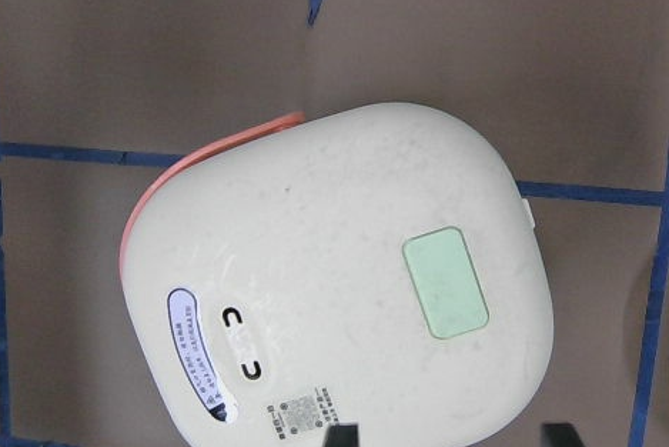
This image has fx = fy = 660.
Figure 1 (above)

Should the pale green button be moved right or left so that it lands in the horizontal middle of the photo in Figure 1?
Left
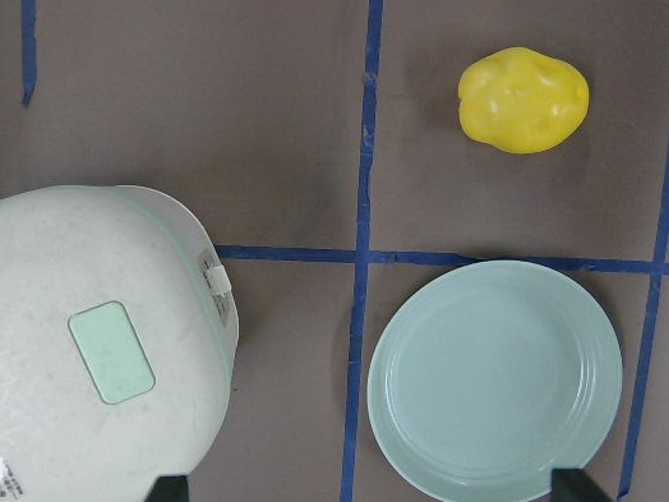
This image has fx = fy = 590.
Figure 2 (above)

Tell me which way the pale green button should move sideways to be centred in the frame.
Right
